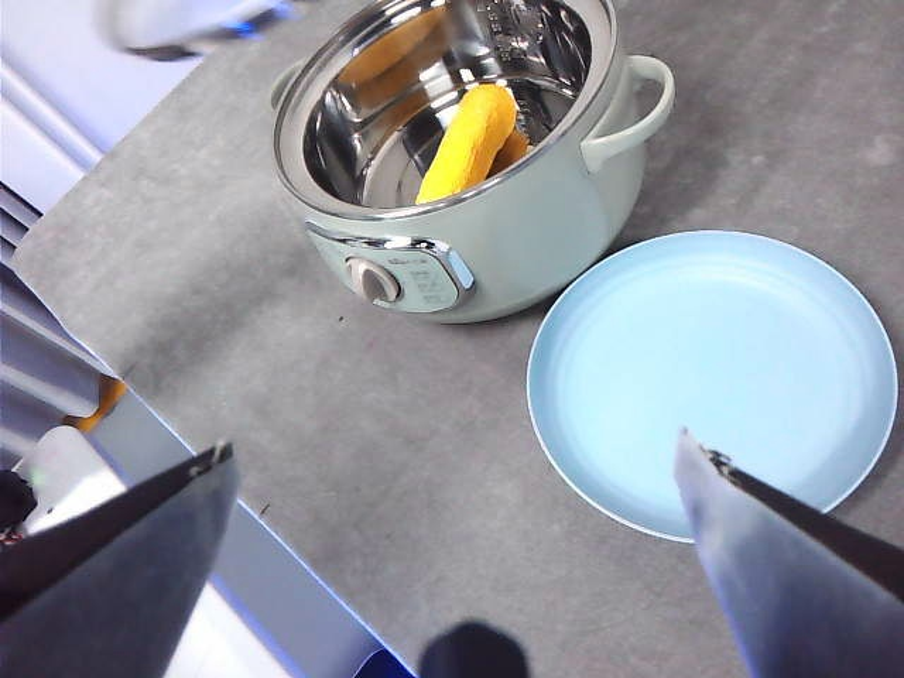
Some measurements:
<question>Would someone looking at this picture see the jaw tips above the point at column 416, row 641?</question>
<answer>yep</answer>
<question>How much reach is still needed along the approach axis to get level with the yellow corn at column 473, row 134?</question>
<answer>35.4 cm</answer>
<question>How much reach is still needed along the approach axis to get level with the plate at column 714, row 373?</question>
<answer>23.3 cm</answer>
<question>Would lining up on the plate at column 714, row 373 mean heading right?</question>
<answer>yep</answer>
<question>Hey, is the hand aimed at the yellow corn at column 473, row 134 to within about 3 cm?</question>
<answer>nope</answer>
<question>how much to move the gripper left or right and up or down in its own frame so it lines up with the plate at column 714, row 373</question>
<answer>right by 15.1 cm; down by 8.7 cm</answer>
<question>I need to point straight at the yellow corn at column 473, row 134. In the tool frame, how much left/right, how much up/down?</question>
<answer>right by 0.9 cm; up by 4.3 cm</answer>
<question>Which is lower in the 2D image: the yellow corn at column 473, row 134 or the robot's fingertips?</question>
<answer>the robot's fingertips</answer>
